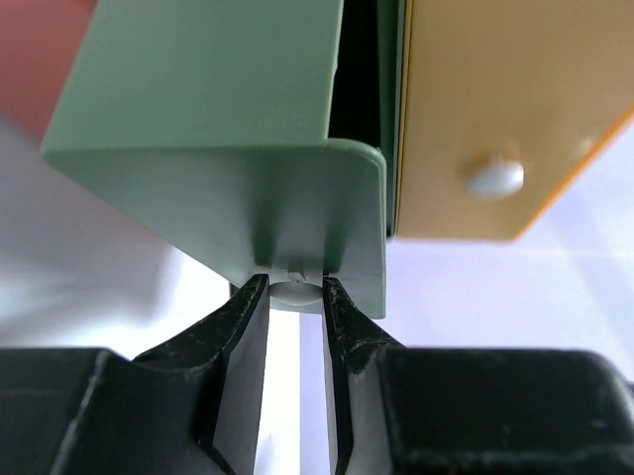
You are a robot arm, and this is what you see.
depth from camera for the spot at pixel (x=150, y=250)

about 24.0cm

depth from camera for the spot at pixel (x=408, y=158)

about 15.6cm

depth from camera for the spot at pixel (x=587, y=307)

about 63.6cm

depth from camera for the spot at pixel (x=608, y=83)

about 11.0cm

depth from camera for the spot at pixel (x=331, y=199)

about 8.9cm

